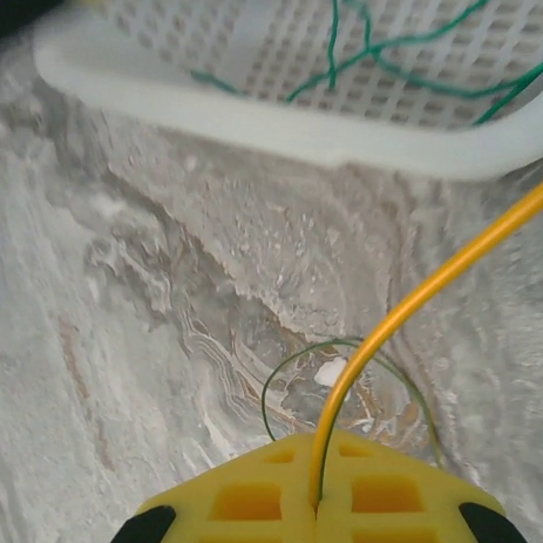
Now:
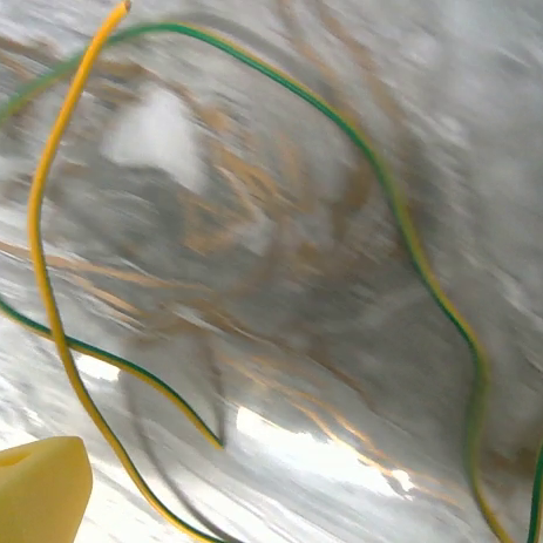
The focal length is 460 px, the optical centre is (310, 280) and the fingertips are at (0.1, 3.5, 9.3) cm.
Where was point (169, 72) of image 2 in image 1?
[345, 353]
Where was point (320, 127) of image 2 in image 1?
[399, 385]
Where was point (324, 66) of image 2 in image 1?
[403, 362]
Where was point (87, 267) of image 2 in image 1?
[294, 421]
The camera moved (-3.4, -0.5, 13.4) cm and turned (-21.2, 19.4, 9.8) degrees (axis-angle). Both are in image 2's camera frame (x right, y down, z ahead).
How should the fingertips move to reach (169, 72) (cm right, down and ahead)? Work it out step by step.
Match in image 1: (345, 353)
Lens distortion: small
With the camera's turn undone = (345, 353) rotated by (21.2, -19.4, -9.8) degrees = (182, 186)
Disparity in y = 186 - 72 = 114 px
Pixels from centre = 186 - 280 = -94 px
Depth = (focal length × move down - pixels from centre × move ahead) / disparity = (460 × (-0.5) - (-94) × 13.4) / 114 = (-230 - (-1259.6)) / 114 = 1029.6 / 114 = 9.0 cm
Right of the camera = (x - centre x) × depth / focal length = (169 - 310) × 9.0 / 460 = -2.8 cm
Down from the camera = (y - centre y) × depth / focal length = (72 - 280) × 9.0 / 460 = -4.1 cm
Offset = (right, down, depth) - fingertips = (-2.8, -4.1, 9.0) - (0.1, 3.5, 9.3) = (-2.9, -7.6, -0.3) cm
Is that point where the fingertips would close? no
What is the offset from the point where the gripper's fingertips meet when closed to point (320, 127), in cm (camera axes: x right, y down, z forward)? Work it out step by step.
Match in image 1: (399, 385)
Lens distortion: small
With the camera's turn undone = (399, 385) rotated by (21.2, -19.4, -9.8) degrees = (242, 209)
Disparity in y = 209 - 127 = 82 px
Pixels from centre = 209 - 280 = -71 px
Depth = (focal length × move down - pixels from centre × move ahead) / disparity = (460 × (-0.5) - (-71) × 13.4) / 82 = (-230 - (-951.4)) / 82 = 721.4 / 82 = 8.8 cm
Right of the camera = (x - centre x) × depth / focal length = (320 - 310) × 8.8 / 460 = 0.2 cm
Down from the camera = (y - centre y) × depth / focal length = (127 - 280) × 8.8 / 460 = -2.9 cm
Offset = (right, down, depth) - fingertips = (0.2, -2.9, 8.8) - (0.1, 3.5, 9.3) = (0.1, -6.4, -0.5) cm
Is that point where the fingertips would close? no
